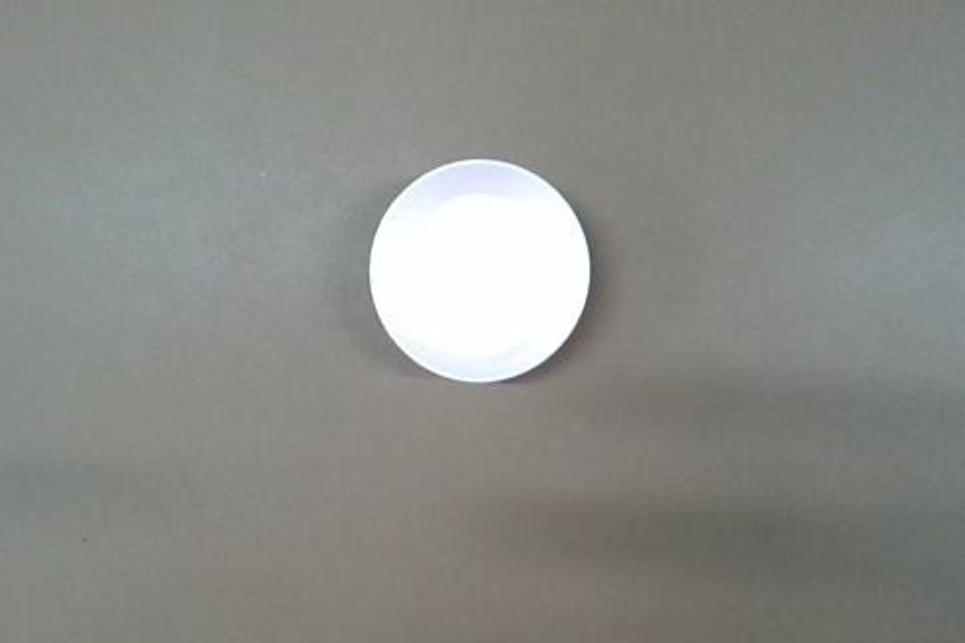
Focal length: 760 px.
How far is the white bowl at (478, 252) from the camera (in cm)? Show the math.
Real span ~ 12.4 cm
Opposite edges: (479, 160), (479, 380)
Apparent span = 380 - 160 = 220 px
Depth = focal length * real span / apparent span = 760 * 12.4 / 220 = 42.8 cm
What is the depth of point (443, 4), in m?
0.439
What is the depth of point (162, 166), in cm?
45.4
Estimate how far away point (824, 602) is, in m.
0.479
